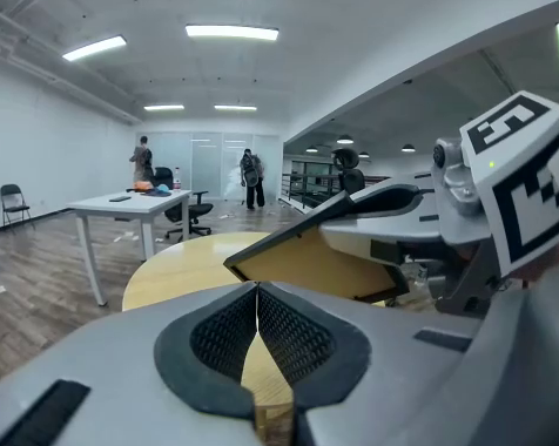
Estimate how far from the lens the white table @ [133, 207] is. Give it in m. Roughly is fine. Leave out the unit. 0.8
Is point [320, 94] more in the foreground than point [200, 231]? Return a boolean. false
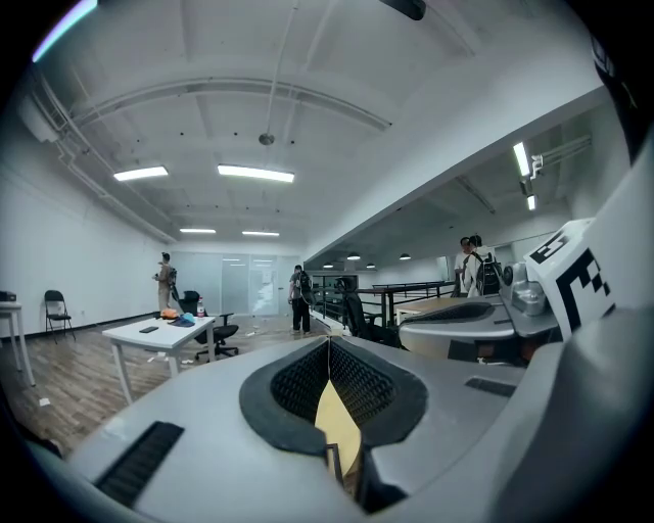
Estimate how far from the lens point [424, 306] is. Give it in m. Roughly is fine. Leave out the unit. 1.9
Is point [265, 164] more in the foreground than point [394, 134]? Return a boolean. false
